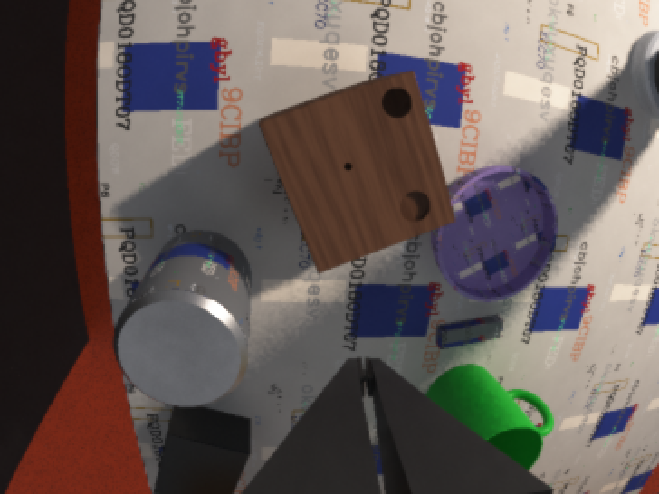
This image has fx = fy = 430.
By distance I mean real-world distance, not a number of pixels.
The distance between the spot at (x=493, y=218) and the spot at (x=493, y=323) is 92 mm.
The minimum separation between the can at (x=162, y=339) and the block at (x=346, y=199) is 46 mm.
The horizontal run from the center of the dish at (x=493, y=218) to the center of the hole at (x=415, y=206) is 103 mm.
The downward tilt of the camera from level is 69 deg.
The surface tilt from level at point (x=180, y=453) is 0 deg.
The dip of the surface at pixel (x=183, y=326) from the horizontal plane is 0 deg.
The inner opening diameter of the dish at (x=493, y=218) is 103 mm.
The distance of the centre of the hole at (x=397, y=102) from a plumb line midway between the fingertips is 101 mm.
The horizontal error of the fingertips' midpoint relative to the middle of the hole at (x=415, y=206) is 61 mm.
